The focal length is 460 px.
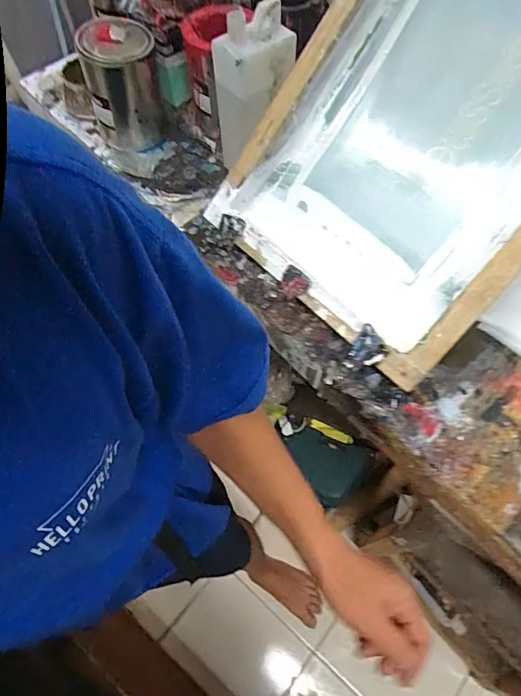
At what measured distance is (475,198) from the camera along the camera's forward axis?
0.54 metres

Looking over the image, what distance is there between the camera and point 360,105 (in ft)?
1.92

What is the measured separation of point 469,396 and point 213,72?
1.816ft

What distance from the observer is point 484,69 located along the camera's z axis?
1.694ft

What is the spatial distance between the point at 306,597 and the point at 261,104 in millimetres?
1074

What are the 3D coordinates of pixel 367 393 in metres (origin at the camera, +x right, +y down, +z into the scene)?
(0.129, 0.054, 0.556)

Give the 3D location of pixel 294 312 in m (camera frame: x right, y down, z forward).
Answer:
(0.045, -0.046, 0.607)

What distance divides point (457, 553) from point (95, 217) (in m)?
0.79

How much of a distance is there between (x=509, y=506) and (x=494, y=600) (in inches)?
14.14

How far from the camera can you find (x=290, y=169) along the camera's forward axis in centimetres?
62.5

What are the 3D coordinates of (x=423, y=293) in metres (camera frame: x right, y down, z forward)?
(0.194, -0.064, 0.547)

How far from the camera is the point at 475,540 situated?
547mm

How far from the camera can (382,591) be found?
0.39m

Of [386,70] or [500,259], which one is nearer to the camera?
[500,259]

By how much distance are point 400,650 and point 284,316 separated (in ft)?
1.25

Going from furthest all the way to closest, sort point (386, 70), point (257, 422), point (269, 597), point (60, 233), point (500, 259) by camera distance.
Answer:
point (269, 597)
point (386, 70)
point (500, 259)
point (257, 422)
point (60, 233)

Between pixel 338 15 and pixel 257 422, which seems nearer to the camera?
pixel 257 422

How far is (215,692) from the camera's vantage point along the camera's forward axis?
1083 mm

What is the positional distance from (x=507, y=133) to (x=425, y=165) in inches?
3.51

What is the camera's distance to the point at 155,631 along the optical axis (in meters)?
1.16

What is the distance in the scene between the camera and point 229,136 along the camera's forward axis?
685 millimetres

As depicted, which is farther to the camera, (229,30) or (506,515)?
(229,30)

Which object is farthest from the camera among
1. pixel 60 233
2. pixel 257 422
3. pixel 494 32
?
pixel 494 32
